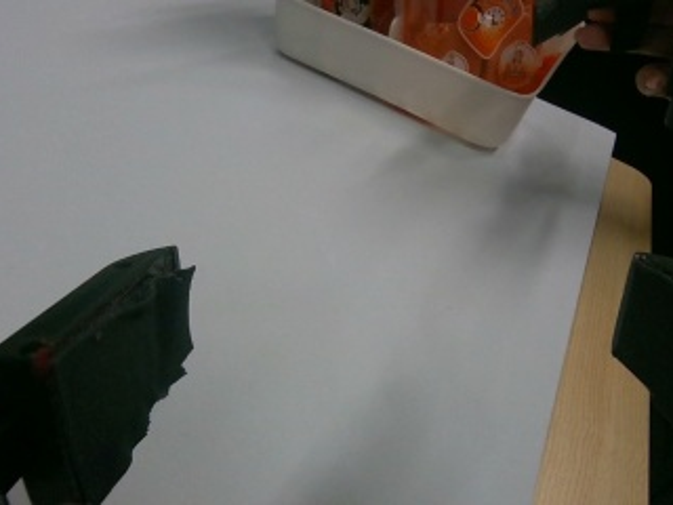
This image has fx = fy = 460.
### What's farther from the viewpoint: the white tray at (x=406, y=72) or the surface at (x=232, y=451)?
The white tray at (x=406, y=72).

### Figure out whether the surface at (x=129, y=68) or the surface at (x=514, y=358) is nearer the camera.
The surface at (x=514, y=358).

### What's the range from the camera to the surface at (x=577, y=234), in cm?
30.2 cm.

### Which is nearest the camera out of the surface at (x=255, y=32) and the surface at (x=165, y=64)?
The surface at (x=165, y=64).

